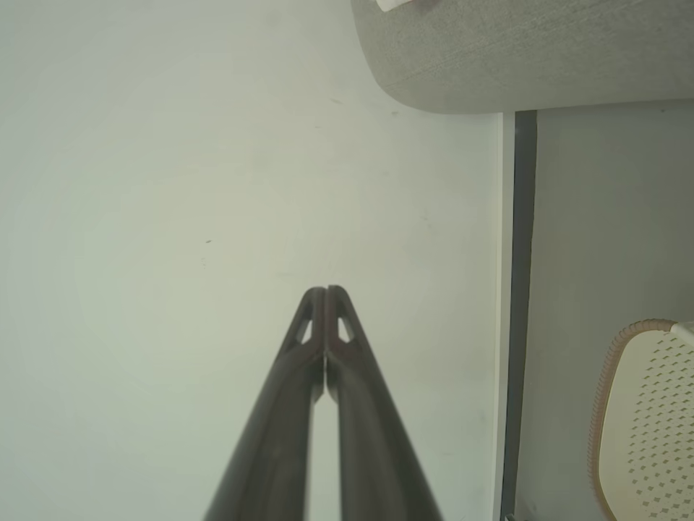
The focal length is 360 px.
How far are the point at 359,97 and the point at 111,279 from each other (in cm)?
48.6

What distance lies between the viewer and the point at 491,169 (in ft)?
2.089

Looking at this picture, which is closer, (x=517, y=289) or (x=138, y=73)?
(x=138, y=73)

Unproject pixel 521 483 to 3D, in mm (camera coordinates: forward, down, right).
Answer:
(739, 490, 385)

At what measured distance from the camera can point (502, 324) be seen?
724mm

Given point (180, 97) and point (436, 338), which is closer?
point (180, 97)

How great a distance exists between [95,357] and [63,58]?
45.4 centimetres

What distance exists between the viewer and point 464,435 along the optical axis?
2.564 ft

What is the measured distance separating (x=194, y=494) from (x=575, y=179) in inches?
35.82

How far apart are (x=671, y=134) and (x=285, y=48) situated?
1.640 ft

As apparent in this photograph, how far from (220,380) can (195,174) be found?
1.197 ft

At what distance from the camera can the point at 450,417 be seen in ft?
2.494

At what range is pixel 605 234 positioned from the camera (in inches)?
19.85

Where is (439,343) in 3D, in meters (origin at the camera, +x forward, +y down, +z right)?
(0.707, 0.167, 0.188)

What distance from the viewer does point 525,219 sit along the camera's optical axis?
66.5cm

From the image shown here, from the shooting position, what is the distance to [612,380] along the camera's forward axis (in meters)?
0.368

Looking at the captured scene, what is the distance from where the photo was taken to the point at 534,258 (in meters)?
0.648

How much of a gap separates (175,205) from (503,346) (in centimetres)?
68.0

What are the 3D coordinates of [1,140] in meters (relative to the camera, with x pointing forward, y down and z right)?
(0.476, -0.169, -0.483)

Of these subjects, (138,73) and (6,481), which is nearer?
(138,73)

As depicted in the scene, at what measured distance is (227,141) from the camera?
541mm
